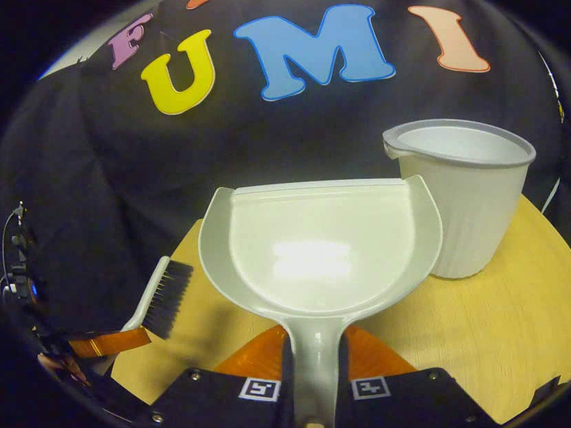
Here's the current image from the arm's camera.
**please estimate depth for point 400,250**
Around 14.7 centimeters

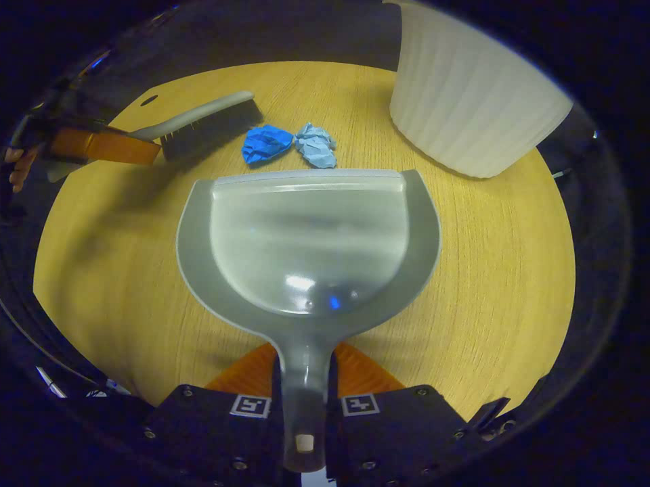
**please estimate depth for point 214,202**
Around 16.9 centimeters

